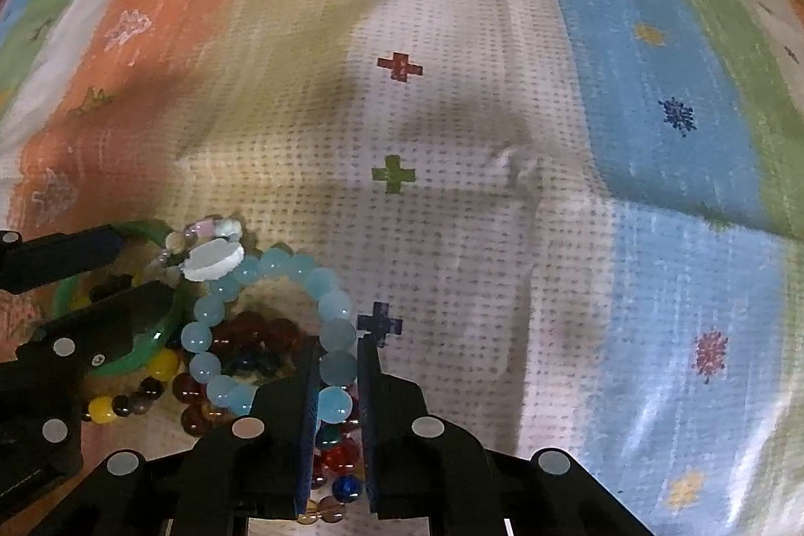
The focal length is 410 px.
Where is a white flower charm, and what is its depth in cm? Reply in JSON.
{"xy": [215, 259], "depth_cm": 14.2}
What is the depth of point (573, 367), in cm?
12.2
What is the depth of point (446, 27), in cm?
17.1
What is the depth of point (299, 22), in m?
0.189
